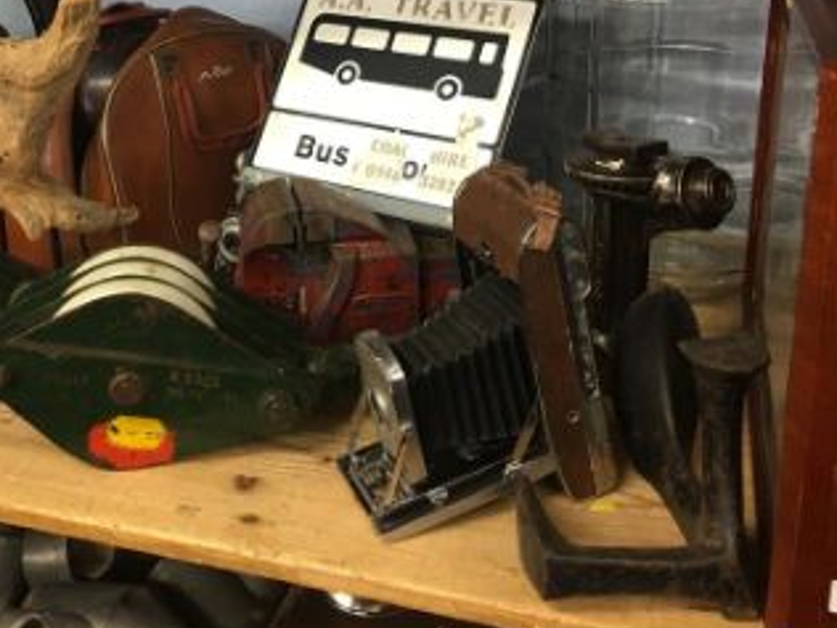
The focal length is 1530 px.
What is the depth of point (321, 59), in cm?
140.8
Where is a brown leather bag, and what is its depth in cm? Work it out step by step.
Pixel: (181, 125)
Opposite edges: (115, 245), (231, 19)
Span in pixels = sqrt((231 - 115)^2 + (245 - 19)^2) = 254 px
True span: about 23.3 cm
Distance = focal length * true span / span in pixels = 1530 * 23.3 / 254 = 140.4 cm
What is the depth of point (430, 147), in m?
1.330
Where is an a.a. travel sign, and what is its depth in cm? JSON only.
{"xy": [401, 80], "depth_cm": 136.5}
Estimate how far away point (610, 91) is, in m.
1.581
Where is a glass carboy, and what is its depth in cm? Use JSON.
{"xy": [671, 9], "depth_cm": 156.9}
